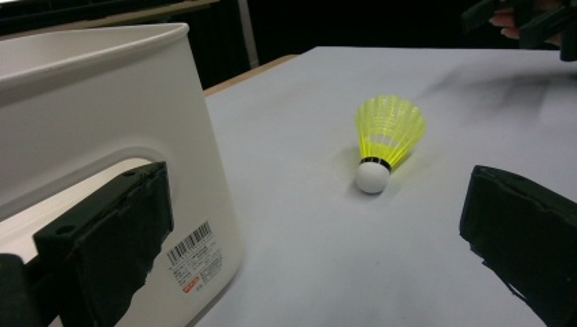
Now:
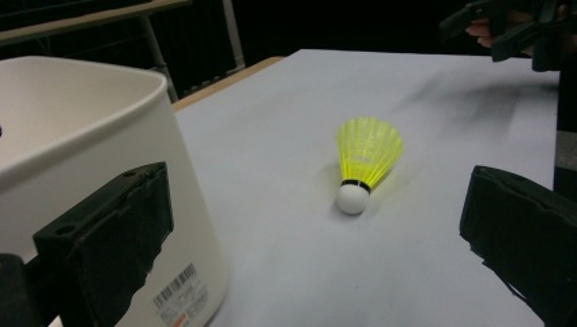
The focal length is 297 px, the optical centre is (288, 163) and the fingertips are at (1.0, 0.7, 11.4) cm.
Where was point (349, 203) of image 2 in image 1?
[369, 182]
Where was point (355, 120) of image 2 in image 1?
[375, 99]
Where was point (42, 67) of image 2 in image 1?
[63, 41]
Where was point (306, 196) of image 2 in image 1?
[324, 177]
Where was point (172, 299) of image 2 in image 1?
[186, 256]
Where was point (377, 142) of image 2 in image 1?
[398, 120]
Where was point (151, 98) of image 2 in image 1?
[166, 35]
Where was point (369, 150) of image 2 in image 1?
[390, 128]
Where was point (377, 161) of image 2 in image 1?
[398, 139]
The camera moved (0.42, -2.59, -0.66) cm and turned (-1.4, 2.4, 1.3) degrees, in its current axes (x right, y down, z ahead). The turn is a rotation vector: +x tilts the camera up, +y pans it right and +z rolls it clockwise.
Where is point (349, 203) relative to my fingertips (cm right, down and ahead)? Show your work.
In image 1: (369, 182)
Lens distortion: small
Without the rotation = (369, 182) rotated by (1.4, -2.4, -1.3) degrees = (356, 173)
Disparity in y = 173 - 203 = -30 px
Pixels from centre = 173 - 163 = 10 px
Depth = (focal length * move down - pixels from centre * move ahead) / disparity = (297 * (-2.59) - 10 * (-0.66)) / (-30) = (-769.23 - (-6.6)) / (-30) = -762.63 / (-30) = 25.4 cm
Right of the camera = (x - centre x) * depth / focal length = (349 - 288) * 25.4 / 297 = 5.2 cm
Down from the camera = (y - centre y) * depth / focal length = (203 - 163) * 25.4 / 297 = 3.4 cm
From the fingertips = (right, down, depth) - fingertips = (5.2, 3.4, 25.4) - (1.0, 0.7, 11.4) = (4.2, 2.7, 14.0) cm
Would closing now pinch that exact spot? no
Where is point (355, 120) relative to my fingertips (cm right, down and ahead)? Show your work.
In image 1: (375, 99)
Lens distortion: small
Without the rotation = (375, 99) rotated by (1.4, -2.4, -1.3) degrees = (361, 90)
Disparity in y = 90 - 120 = -30 px
Pixels from centre = 90 - 163 = -73 px
Depth = (focal length * move down - pixels from centre * move ahead) / disparity = (297 * (-2.59) - (-73) * (-0.66)) / (-30) = (-769.23 - 48.18) / (-30) = -817.41 / (-30) = 27.2 cm
Right of the camera = (x - centre x) * depth / focal length = (355 - 288) * 27.2 / 297 = 6.1 cm
Down from the camera = (y - centre y) * depth / focal length = (120 - 163) * 27.2 / 297 = -3.9 cm
From the fingertips = (right, down, depth) - fingertips = (6.1, -3.9, 27.2) - (1.0, 0.7, 11.4) = (5.1, -4.6, 15.8) cm
Would closing now pinch that exact spot? no
